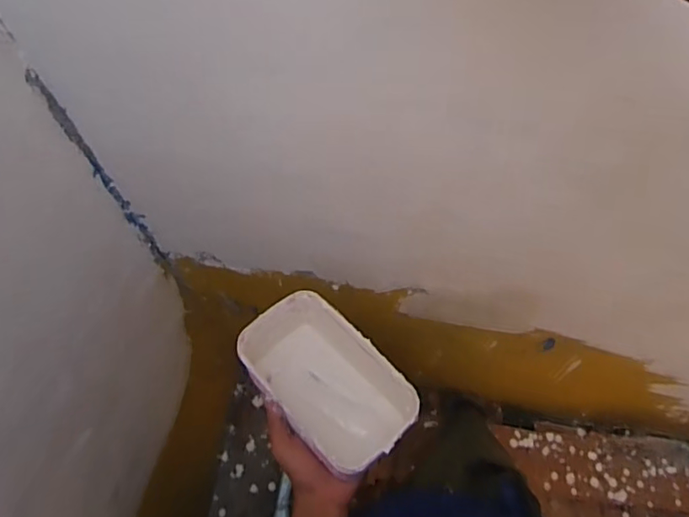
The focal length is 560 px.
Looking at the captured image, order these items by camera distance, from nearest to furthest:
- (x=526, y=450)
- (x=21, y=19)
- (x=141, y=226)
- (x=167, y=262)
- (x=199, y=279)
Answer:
(x=21, y=19) < (x=141, y=226) < (x=167, y=262) < (x=199, y=279) < (x=526, y=450)

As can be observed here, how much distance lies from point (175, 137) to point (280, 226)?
0.218 m

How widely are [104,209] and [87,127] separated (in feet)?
0.371

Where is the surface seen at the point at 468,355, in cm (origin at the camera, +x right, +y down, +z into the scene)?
(27.2, 21.3, 122.4)

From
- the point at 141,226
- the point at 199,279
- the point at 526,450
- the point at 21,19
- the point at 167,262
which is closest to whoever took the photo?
the point at 21,19

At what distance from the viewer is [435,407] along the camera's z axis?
58.81 inches

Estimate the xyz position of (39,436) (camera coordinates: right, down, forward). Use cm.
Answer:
(-35.8, 20.9, 65.5)

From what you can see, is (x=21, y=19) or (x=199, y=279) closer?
(x=21, y=19)

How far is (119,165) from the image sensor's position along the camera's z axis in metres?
0.746

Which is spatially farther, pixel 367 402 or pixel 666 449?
pixel 666 449

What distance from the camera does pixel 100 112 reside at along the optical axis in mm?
658

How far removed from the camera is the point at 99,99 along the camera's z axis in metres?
0.642

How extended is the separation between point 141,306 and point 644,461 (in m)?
1.453

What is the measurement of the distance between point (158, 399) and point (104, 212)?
1.411 feet

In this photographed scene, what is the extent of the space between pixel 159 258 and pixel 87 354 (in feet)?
0.795

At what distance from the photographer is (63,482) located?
75.0cm

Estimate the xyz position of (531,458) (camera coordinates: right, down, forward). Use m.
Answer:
(0.521, 0.558, 1.558)

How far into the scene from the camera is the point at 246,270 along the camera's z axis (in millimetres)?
996

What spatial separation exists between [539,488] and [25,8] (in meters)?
1.555

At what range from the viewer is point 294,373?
25.09 inches

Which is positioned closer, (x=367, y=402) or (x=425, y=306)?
(x=367, y=402)

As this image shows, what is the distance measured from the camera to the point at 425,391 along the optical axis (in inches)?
60.07

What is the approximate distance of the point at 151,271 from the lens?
0.920m
